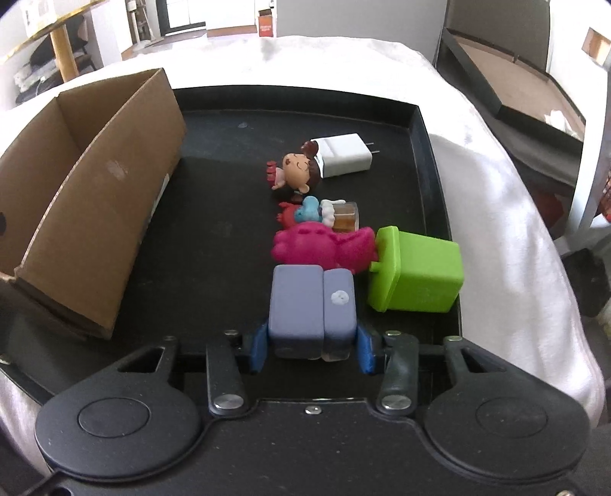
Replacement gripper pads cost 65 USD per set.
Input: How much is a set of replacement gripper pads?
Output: A set of replacement gripper pads costs 65 USD.
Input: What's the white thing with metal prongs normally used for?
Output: Charging electronic devices
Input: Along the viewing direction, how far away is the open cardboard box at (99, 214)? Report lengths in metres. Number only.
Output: 0.120
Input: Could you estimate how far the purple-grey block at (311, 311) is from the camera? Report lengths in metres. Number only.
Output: 0.110
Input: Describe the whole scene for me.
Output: A black gripper is holding a small two-part block over a black tray that sits on white fabric. The tray also has a few small colorful toys, a bright green container-like object and a white plug-in charger, with a cardboard box on the left. Parts of a room are visible in the background.
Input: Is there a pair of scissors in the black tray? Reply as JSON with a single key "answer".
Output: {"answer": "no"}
